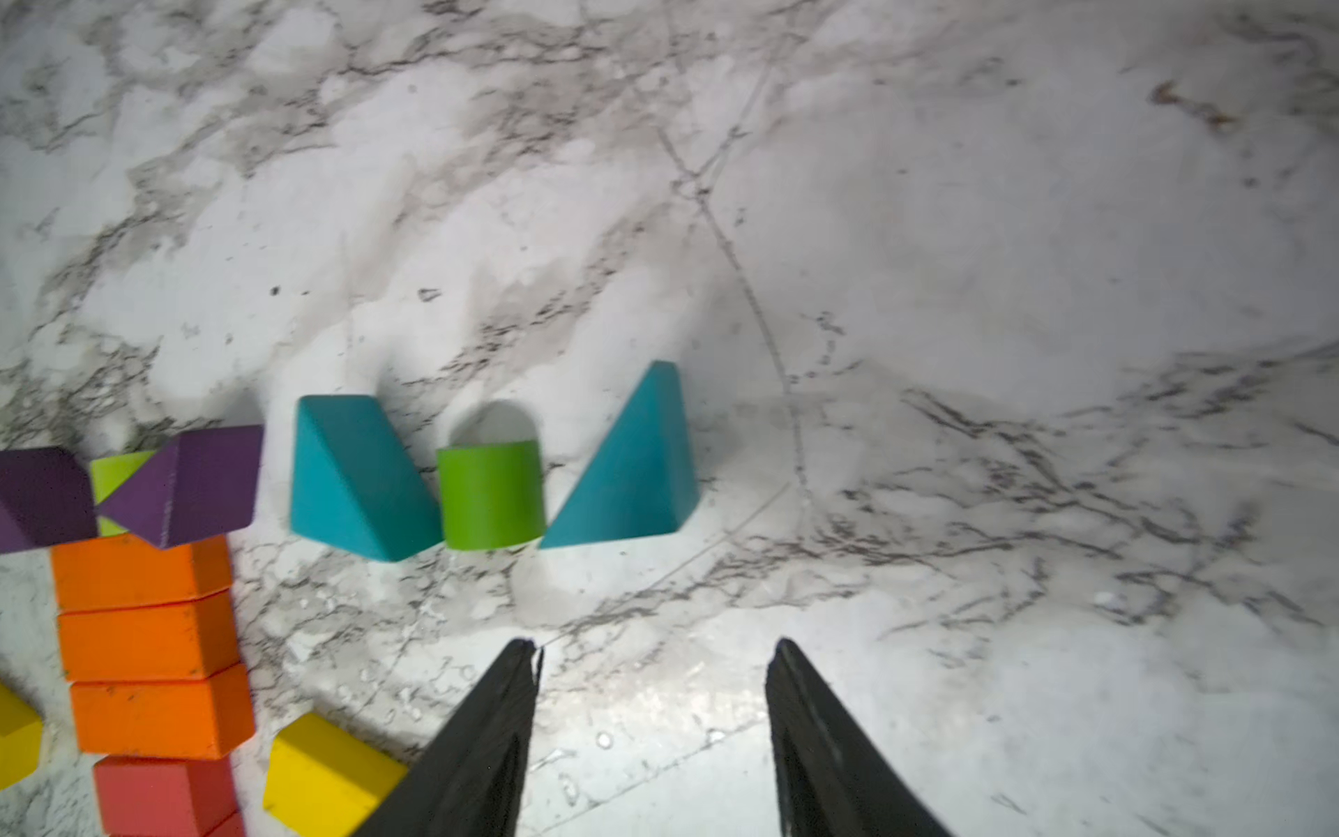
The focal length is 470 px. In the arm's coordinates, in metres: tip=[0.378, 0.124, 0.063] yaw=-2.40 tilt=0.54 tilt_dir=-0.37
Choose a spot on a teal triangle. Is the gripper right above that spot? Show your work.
Teal triangle: at (634, 495)
Where the gripper would land: (700, 588)
Gap right in the image ≈ -0.013 m
Gap up in the image ≈ 0.030 m
Image right, in the arm's axes = (cos(yaw), sin(yaw)) = (cos(-2.40), sin(-2.40)) = (-0.737, -0.675)
Image up, in the arm's axes = (-sin(yaw), cos(yaw)) = (0.675, -0.737)
Move = gap right × image right + gap up × image up = -0.013 × (-0.737, -0.675) + 0.030 × (0.675, -0.737) = (0.030, -0.013) m
Target = tip + move = (0.378, 0.124) + (0.030, -0.013) = (0.408, 0.111) m
Distance to move = √(0.030² + (-0.013)²) = 0.033 m
Lined up (within 0.02 m)? 0.033 ≥ 0.02, so no
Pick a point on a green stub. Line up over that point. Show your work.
Green stub: at (490, 475)
Where the gripper would land: (700, 588)
Gap right in the image ≈ -0.064 m
Gap up in the image ≈ 0.033 m
Image right, in the arm's axes = (cos(yaw), sin(yaw)) = (cos(-2.40), sin(-2.40)) = (-0.737, -0.675)
Image up, in the arm's axes = (-sin(yaw), cos(yaw)) = (0.675, -0.737)
Move = gap right × image right + gap up × image up = -0.064 × (-0.737, -0.675) + 0.033 × (0.675, -0.737) = (0.069, 0.019) m
Target = tip + move = (0.378, 0.124) + (0.069, 0.019) = (0.447, 0.143) m
Distance to move = √(0.069² + 0.019²) = 0.072 m
Lined up before moving (within 0.02 m)? 0.072 ≥ 0.02, so no
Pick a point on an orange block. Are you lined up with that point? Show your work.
Orange block: at (192, 719)
Where the gripper would land: (700, 588)
Gap right in the image ≈ -0.201 m
Gap up in the image ≈ -0.064 m
Image right, in the arm's axes = (cos(yaw), sin(yaw)) = (cos(-2.40), sin(-2.40)) = (-0.737, -0.675)
Image up, in the arm's axes = (-sin(yaw), cos(yaw)) = (0.675, -0.737)
Move = gap right × image right + gap up × image up = -0.201 × (-0.737, -0.675) + (-0.064) × (0.675, -0.737) = (0.105, 0.183) m
Target = tip + move = (0.378, 0.124) + (0.105, 0.183) = (0.483, 0.307) m
Distance to move = √(0.105² + 0.183²) = 0.211 m
Lined up (within 0.02 m)? 0.211 ≥ 0.02, so no
